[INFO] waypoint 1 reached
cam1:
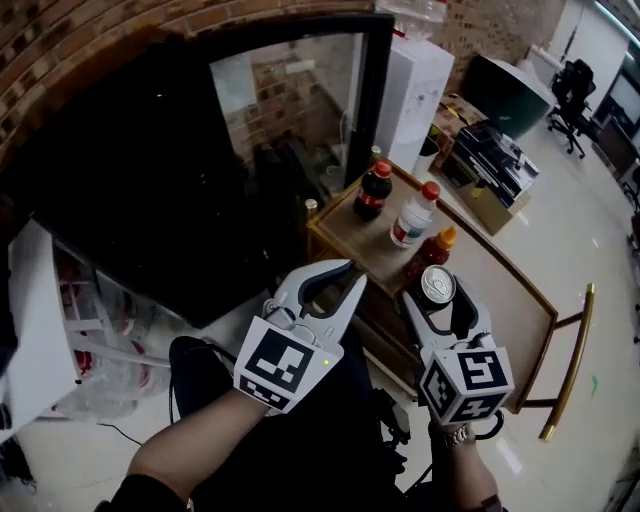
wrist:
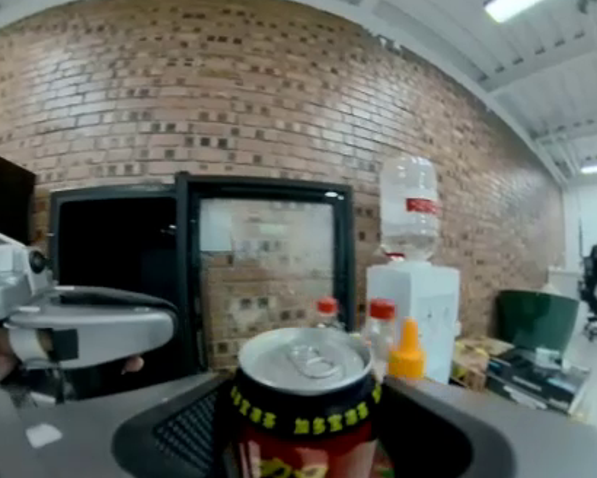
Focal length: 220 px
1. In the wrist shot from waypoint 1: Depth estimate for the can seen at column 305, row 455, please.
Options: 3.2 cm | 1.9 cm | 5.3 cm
5.3 cm
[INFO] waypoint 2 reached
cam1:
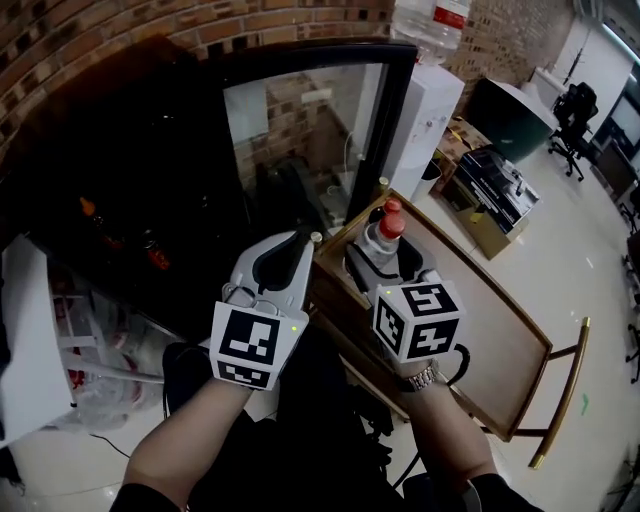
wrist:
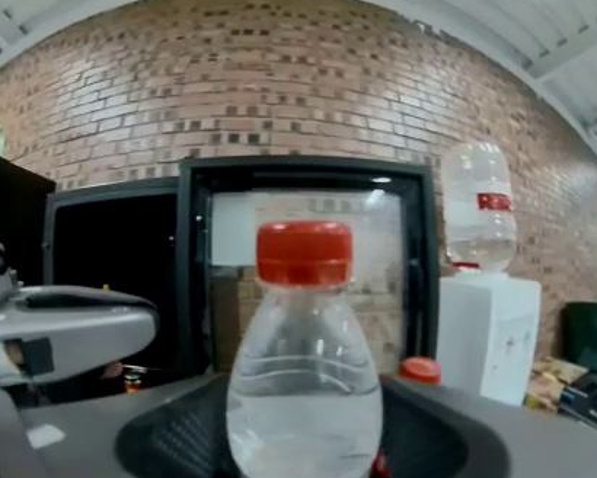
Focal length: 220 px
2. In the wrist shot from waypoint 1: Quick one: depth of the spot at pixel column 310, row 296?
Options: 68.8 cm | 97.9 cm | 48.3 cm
48.3 cm
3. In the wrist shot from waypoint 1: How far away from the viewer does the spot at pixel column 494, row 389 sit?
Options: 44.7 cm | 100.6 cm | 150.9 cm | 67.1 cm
67.1 cm
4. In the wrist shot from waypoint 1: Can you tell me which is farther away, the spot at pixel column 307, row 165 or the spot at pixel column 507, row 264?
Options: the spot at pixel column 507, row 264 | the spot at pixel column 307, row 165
the spot at pixel column 507, row 264
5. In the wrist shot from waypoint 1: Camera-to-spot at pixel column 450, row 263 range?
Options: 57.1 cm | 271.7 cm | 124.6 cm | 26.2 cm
124.6 cm
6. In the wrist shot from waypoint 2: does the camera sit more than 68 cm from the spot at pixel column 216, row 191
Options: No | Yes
No
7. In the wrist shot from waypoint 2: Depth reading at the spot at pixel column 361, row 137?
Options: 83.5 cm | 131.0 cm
83.5 cm
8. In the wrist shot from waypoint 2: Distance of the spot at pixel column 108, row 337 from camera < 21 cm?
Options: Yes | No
Yes
